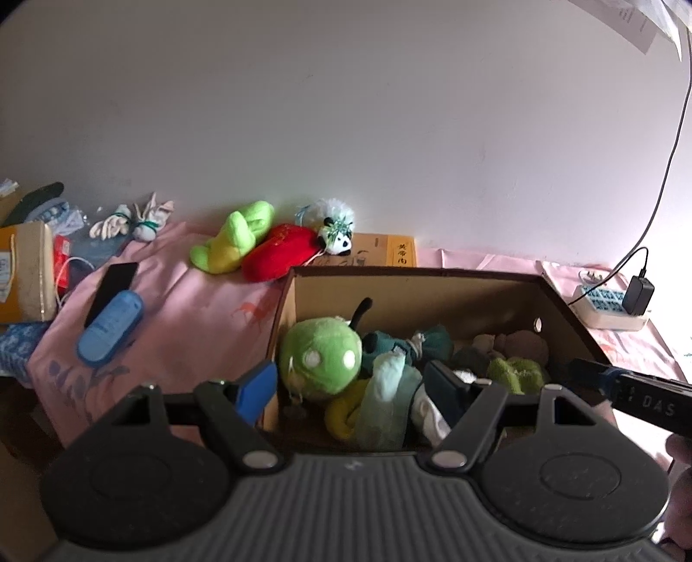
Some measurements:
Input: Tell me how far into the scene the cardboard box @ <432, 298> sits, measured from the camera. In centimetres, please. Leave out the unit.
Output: 39.0
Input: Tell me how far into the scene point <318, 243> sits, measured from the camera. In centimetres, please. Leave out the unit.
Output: 57.2
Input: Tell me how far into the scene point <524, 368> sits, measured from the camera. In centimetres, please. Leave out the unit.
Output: 28.1
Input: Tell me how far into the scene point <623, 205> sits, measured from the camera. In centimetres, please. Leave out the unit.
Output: 54.9
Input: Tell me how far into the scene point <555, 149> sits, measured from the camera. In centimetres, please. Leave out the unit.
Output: 51.8
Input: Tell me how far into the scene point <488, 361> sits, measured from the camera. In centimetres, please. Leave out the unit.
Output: 33.4
